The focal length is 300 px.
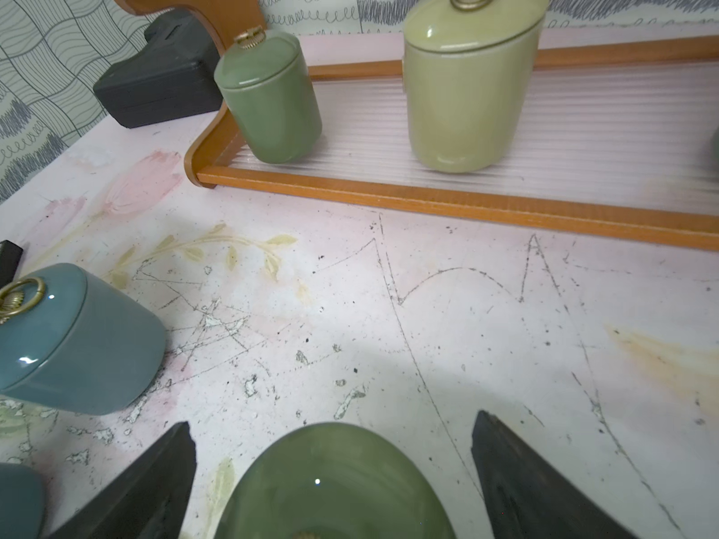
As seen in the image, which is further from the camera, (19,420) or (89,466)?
(19,420)

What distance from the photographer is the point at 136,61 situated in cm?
38.9

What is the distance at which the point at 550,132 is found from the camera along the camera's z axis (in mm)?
256

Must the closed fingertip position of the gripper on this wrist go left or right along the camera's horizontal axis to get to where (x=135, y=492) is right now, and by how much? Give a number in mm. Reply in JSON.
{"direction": "left", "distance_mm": 44}

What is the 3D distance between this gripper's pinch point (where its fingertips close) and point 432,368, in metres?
0.101

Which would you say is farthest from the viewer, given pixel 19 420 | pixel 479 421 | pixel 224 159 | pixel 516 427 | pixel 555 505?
pixel 224 159

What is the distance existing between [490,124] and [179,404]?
272mm

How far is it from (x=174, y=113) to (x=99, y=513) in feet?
1.567

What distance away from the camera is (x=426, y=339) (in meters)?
0.192

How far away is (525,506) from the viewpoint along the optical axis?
7.6 cm

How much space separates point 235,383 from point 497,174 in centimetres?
23.7

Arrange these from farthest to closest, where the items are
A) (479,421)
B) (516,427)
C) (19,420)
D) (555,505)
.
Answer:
(19,420)
(516,427)
(479,421)
(555,505)

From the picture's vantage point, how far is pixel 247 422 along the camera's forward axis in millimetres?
184

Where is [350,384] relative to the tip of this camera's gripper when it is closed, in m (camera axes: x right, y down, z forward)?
(0.003, 0.016, 0.090)

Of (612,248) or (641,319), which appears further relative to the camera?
(612,248)

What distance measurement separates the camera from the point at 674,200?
208 millimetres

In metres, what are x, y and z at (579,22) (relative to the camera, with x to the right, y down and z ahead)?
(0.240, -0.253, 0.351)

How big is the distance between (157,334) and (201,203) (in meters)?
0.145

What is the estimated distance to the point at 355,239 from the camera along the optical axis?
0.793 feet

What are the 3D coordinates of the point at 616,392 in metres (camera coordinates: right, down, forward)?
(0.126, 0.057, 0.163)

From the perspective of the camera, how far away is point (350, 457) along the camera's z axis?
3.70 inches

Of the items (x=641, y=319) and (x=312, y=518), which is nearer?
(x=312, y=518)

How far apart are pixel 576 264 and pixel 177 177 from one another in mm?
388

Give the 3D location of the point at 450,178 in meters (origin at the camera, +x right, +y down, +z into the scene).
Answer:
(0.070, -0.066, 0.242)

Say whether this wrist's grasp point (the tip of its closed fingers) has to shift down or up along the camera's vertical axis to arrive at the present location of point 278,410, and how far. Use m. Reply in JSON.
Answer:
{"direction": "down", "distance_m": 0.033}

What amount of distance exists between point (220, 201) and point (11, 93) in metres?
0.435

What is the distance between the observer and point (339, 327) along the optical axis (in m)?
0.206
